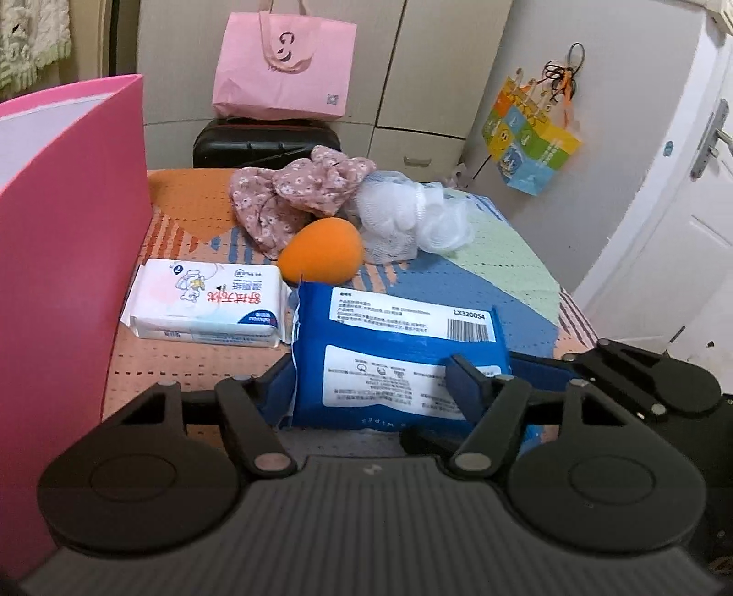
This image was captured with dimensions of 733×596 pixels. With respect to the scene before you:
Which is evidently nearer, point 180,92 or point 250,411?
point 250,411

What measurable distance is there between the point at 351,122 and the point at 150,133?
22.99 inches

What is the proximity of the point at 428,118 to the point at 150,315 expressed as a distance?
1045mm

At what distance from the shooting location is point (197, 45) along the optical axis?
2.021 feet

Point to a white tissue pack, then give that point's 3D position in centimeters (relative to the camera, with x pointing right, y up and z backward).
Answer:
(206, 305), at (-7.9, -1.1, -15.2)

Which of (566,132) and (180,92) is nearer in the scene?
(566,132)

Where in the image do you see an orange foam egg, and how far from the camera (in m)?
[321, 256], 0.189 m

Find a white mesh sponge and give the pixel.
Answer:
(403,220)

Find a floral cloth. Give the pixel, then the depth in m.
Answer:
(293, 193), 0.196 m

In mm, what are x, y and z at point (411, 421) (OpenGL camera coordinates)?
(18, -61, -142)

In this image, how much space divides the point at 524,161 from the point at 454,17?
508 millimetres

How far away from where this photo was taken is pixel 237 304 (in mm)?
157

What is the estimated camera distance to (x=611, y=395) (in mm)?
124

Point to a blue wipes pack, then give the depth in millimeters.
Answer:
[394, 358], 150 millimeters

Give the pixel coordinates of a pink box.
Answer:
[64,257]

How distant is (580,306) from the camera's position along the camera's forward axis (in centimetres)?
74.1

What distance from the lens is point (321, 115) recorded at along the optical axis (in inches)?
28.71

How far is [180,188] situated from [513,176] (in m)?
0.715

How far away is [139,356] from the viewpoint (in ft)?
0.466

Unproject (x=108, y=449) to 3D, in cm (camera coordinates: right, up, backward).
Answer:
(-5.6, -3.6, -5.0)

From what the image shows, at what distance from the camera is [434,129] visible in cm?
101.9

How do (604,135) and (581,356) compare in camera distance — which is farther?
(604,135)

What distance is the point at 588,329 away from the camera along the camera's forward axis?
24.0cm
